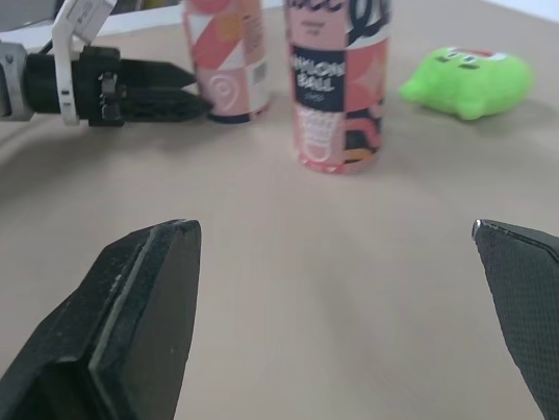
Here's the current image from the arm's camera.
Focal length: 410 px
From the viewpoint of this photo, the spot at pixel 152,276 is 68 mm away.
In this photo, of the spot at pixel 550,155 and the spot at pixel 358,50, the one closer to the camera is the spot at pixel 358,50.
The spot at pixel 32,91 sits 321 mm from the camera.
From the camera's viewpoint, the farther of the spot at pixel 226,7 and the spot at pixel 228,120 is the spot at pixel 228,120.
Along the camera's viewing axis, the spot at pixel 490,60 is 318 mm out.
